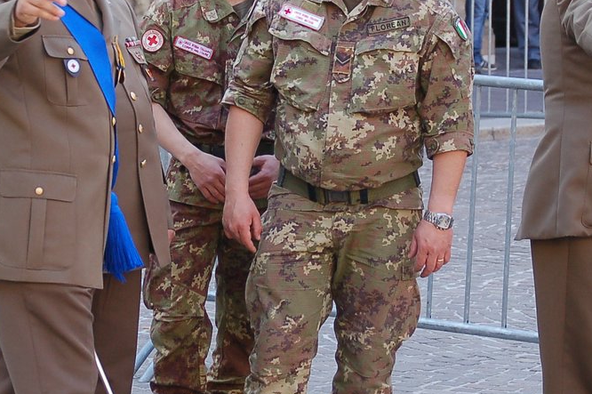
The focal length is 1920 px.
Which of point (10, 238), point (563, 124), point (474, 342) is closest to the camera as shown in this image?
point (10, 238)

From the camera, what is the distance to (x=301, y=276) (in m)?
5.50

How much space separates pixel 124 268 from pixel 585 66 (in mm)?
1608

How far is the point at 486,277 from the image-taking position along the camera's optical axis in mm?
9436

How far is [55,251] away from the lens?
474 cm

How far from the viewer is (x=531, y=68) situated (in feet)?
59.5

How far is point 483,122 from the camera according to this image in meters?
14.0

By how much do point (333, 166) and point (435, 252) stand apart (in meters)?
0.38

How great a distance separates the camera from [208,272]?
19.8 feet

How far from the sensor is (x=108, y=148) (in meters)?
4.90

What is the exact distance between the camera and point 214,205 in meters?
5.90

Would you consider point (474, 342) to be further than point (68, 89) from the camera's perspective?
Yes

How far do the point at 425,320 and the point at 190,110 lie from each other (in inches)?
82.4

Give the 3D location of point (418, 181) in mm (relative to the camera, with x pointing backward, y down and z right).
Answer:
(-5656, -44, 358)

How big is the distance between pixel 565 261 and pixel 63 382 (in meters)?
1.75

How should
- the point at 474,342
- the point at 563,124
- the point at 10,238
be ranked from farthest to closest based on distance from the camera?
the point at 474,342
the point at 563,124
the point at 10,238

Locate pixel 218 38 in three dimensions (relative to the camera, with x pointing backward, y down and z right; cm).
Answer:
(-597, -49, -24)

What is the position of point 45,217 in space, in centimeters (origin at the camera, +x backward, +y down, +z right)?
(-474, 5, -62)

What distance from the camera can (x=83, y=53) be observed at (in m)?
4.87

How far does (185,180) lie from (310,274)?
643 millimetres

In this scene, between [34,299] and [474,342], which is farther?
[474,342]

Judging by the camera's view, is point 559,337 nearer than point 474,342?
Yes

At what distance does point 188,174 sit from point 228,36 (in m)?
0.45
